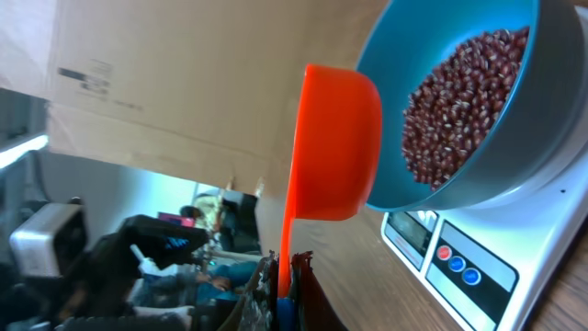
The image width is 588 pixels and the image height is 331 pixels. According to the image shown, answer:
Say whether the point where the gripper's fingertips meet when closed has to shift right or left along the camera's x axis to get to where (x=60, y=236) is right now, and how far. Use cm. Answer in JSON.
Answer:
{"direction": "left", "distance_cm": 16.9}

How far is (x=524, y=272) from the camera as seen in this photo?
17.3cm

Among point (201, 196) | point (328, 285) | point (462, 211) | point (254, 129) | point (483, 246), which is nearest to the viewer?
point (483, 246)

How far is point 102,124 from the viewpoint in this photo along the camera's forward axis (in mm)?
898

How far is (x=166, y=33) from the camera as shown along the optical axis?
0.834 meters

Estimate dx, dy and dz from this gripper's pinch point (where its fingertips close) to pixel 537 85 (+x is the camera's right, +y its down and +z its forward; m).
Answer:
(0.101, -0.067, 0.027)

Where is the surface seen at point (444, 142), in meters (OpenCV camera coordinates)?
(0.110, -0.015, 0.213)

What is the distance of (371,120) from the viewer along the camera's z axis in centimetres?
9.6

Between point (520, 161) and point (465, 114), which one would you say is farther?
point (465, 114)

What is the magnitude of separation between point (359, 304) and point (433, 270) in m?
0.141

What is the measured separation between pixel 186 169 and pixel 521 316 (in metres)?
0.971

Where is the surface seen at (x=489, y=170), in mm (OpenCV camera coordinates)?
(92, 3, 138)

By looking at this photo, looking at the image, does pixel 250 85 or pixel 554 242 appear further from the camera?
pixel 250 85

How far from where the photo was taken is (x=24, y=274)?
0.219 m

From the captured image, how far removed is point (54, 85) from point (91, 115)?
0.374 feet

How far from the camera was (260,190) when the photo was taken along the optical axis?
106.6 centimetres

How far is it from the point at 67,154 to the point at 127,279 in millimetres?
828

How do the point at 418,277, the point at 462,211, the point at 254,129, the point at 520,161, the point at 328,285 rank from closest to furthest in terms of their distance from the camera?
1. the point at 520,161
2. the point at 462,211
3. the point at 418,277
4. the point at 328,285
5. the point at 254,129

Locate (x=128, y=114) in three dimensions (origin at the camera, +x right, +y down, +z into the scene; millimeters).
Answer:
(-497, -151, 904)

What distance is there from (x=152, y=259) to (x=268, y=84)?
73.8 centimetres

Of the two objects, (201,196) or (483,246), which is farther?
(201,196)

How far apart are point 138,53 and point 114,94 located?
0.463 ft

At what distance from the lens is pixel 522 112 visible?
0.123 m

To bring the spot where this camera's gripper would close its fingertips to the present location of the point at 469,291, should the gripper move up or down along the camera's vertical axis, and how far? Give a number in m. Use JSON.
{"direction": "down", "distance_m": 0.055}

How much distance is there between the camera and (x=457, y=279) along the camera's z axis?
0.718 feet

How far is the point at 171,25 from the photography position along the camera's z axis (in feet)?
2.713

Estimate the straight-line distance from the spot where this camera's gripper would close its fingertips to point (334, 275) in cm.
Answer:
36.0
